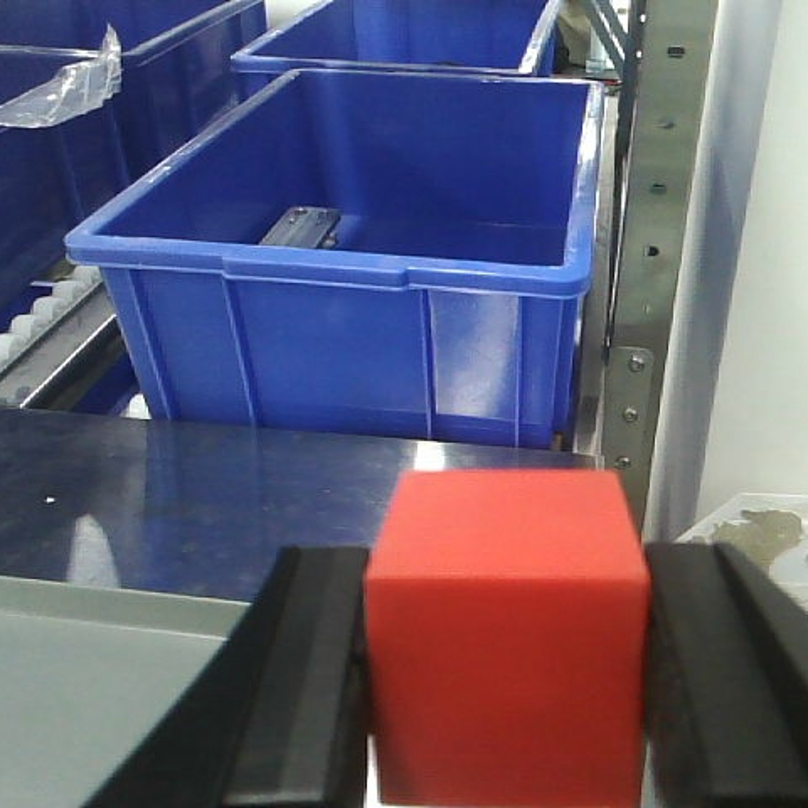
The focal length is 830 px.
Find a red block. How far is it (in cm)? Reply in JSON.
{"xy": [507, 576], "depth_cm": 9.1}
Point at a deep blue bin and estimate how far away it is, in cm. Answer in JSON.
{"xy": [428, 327], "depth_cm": 56.8}
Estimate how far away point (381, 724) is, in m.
0.099
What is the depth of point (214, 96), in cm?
118.4
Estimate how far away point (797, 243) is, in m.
0.746
